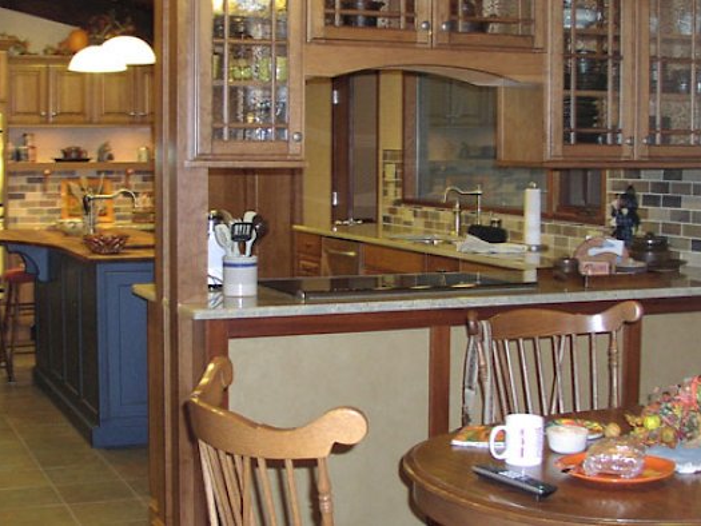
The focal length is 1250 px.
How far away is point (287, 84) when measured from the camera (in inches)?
159

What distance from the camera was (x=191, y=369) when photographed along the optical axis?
400 centimetres

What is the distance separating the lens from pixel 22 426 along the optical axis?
21.6 ft

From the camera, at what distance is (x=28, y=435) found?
20.9ft

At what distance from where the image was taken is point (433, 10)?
166 inches

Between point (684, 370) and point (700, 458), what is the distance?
2.21 metres

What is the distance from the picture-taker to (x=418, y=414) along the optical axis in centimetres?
419

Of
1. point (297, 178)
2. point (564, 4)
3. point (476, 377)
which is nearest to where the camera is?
point (476, 377)

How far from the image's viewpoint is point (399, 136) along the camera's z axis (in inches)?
287

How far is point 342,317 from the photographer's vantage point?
13.1 feet

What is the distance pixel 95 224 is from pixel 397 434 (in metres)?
3.92

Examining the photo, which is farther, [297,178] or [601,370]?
[297,178]

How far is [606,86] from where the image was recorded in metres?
4.68

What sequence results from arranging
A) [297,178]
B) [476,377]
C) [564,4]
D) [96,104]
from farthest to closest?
1. [96,104]
2. [297,178]
3. [564,4]
4. [476,377]

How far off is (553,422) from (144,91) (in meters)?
7.60

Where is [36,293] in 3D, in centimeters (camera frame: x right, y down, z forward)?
(-191, 18, 760)

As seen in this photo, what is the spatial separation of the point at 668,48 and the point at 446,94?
2.34 meters

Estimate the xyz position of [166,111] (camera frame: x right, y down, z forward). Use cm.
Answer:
(-61, -50, 413)

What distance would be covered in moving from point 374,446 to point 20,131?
21.5 feet

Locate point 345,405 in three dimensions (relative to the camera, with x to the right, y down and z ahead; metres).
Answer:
(-0.02, 0.46, 4.03)

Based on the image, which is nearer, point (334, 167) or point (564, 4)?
point (564, 4)

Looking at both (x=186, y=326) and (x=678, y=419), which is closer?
(x=678, y=419)

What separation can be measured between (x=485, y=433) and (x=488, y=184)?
165 inches
